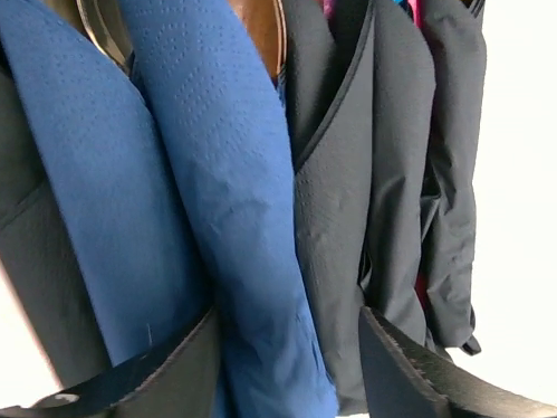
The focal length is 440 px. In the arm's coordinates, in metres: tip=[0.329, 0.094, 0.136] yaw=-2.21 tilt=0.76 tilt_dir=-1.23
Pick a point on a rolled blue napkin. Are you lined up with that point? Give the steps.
Rolled blue napkin: pixel (236, 216)
Spot straight below the gripper: (288, 317)
Offset right in the image ≈ -0.020 m
Offset up in the image ≈ 0.037 m
Image right, in the arm's axes = (cos(yaw), sin(yaw)) = (cos(-2.21), sin(-2.21)) = (-0.597, -0.803)
Image up, in the arm's axes = (-sin(yaw), cos(yaw)) = (0.803, -0.597)
Move = offset right × image right + offset up × image up = -0.020 × (-0.597, -0.803) + 0.037 × (0.803, -0.597) = (0.042, -0.006) m
New position = tip + move = (0.329, 0.094) + (0.042, -0.006) = (0.371, 0.088) m
Distance to move = √(0.042² + (-0.006)²) = 0.042 m
Lined up (within 0.02 m)? 0.042 ≥ 0.02, so no
